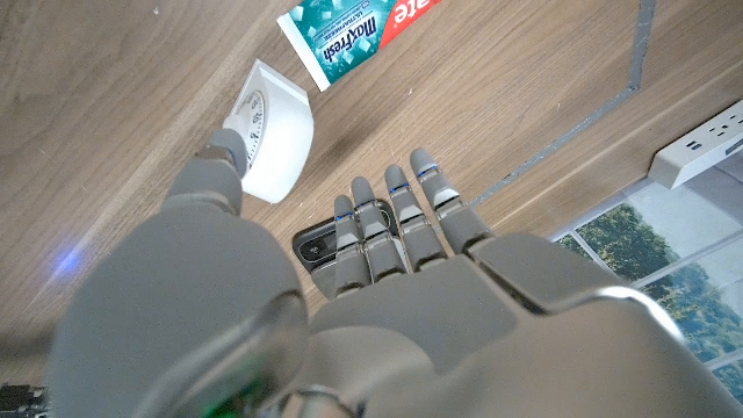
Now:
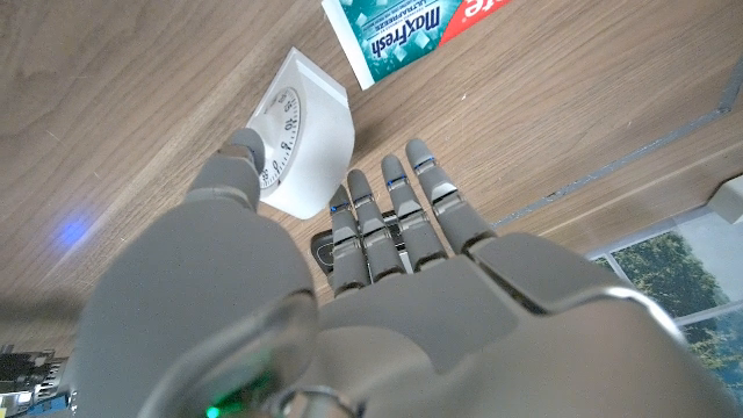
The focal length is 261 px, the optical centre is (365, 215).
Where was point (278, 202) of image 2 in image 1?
[247, 187]
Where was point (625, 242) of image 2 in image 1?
[585, 218]
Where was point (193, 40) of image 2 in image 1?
[170, 58]
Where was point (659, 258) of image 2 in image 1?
[617, 228]
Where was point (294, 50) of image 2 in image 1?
[258, 61]
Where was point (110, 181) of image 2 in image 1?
[98, 194]
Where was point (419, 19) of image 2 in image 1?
[359, 28]
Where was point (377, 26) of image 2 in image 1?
[326, 36]
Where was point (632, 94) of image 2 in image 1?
[553, 79]
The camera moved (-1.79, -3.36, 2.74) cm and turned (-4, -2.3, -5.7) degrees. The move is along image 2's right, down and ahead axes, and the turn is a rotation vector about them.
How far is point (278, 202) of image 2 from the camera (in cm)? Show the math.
In image 1: (247, 187)
Lens distortion: small
Corrected for the turn = (247, 187) rotated by (4, 2.3, 5.7) degrees = (262, 158)
Disparity in y = 158 − 202 = -44 px
Pixels from centre = 158 − 215 = -57 px
Depth = (focal length × move down − pixels from centre × move ahead) / disparity = (261 × (-3.36) − (-57) × 2.74) / (-44) = (-876.96 − (-156.18)) / (-44) = -720.78 / (-44) = 16.4 cm
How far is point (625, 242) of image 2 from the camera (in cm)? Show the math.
In image 1: (585, 218)
Lens distortion: small
Corrected for the turn = (585, 218) rotated by (4, 2.3, 5.7) degrees = (603, 223)
Disparity in x = 603 − 625 = -22 px
Pixels from centre = 603 − 365 = 238 px
Depth = (focal length × move right − pixels from centre × move ahead) / disparity = (261 × (-1.79) − 238 × 2.74) / (-22) = (-467.19 − 652.12) / (-22) = -1119.31 / (-22) = 50.9 cm
